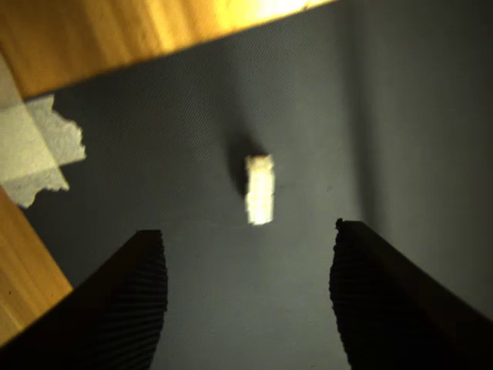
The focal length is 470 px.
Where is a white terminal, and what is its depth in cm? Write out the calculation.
Location: (260, 189)
Endpoints: (259, 156), (259, 225)
Size in the image = 225 - 156 = 69 px
Actual size ≈ 3.7 cm
Depth = focal length * actual size / size in the image = 470 * 3.7 / 69 = 25.2 cm
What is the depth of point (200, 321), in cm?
28.5
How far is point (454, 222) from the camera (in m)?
0.266
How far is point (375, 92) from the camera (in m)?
0.235
